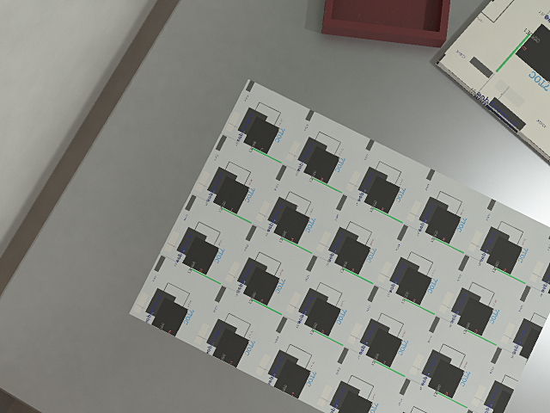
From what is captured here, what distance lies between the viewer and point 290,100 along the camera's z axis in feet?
2.022

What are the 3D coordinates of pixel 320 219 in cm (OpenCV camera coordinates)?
(3.6, 1.1, 60.9)

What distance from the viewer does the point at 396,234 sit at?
0.608 metres

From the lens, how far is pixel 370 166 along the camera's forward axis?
24.10 inches

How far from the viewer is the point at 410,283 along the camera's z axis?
604mm

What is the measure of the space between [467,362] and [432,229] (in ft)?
0.354

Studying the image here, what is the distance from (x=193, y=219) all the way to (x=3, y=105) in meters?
0.176

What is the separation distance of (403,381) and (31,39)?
0.370 m

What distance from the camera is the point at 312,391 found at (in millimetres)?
597

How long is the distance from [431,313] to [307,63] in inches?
8.80

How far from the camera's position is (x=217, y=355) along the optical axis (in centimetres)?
60.0

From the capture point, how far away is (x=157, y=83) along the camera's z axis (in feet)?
2.027

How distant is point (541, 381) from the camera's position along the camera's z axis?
23.56 inches

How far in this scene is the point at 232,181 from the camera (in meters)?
0.611

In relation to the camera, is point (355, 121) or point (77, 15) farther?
point (355, 121)

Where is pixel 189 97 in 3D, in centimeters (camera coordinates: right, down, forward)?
(-6.9, -8.8, 61.7)

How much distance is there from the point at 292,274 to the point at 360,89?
0.158 meters

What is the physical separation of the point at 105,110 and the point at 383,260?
0.286 m

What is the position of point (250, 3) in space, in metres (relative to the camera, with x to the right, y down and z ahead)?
(-0.020, -0.165, 0.623)

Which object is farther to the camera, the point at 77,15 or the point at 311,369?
the point at 311,369
